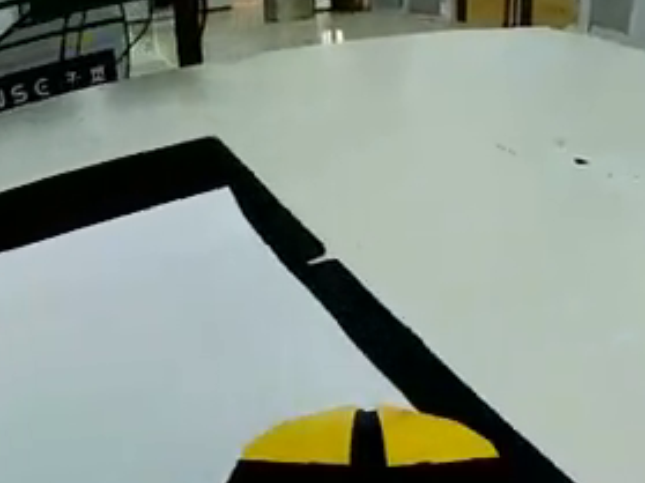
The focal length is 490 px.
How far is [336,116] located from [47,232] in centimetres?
23.3

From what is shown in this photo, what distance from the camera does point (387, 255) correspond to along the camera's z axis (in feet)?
0.677

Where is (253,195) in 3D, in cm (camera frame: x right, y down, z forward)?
(-3.8, -2.5, 26.3)

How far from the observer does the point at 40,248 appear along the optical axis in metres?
0.226

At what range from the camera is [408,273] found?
194mm

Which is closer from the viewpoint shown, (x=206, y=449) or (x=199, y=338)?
(x=206, y=449)

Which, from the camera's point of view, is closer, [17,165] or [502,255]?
[502,255]

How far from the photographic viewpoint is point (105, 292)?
192 mm

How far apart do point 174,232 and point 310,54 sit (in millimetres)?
473

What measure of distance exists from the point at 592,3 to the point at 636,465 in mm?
1626

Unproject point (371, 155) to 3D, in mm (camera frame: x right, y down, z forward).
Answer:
(30, -54, 303)

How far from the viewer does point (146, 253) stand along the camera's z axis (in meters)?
0.218

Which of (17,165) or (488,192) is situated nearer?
(488,192)

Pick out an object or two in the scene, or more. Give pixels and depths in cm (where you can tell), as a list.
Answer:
- black band (320, 266)
- page (65, 394): 14.2 cm

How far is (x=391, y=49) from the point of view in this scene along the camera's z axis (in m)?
0.632

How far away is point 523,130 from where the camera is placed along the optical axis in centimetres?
33.5

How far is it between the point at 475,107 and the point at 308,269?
262 millimetres

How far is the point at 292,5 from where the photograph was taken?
16.404 feet
